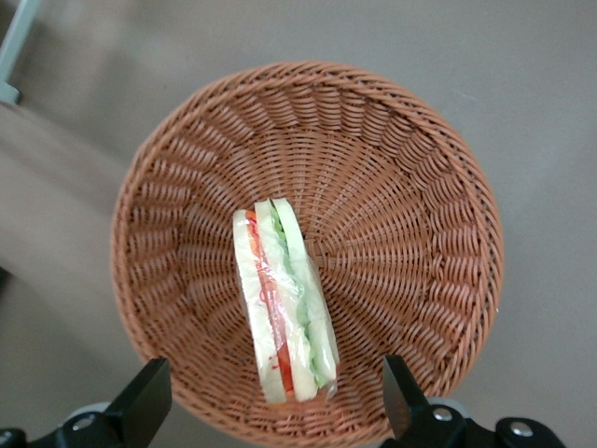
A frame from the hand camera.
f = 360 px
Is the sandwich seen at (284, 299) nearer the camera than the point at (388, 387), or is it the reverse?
the point at (388, 387)
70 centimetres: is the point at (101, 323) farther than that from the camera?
no
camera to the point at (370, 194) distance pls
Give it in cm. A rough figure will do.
around 30 centimetres
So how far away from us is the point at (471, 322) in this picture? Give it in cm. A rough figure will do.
around 27 centimetres
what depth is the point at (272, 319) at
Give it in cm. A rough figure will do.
around 23 centimetres
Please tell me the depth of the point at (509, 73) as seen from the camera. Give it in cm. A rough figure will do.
around 30 centimetres
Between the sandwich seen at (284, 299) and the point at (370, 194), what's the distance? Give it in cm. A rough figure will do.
around 12 centimetres
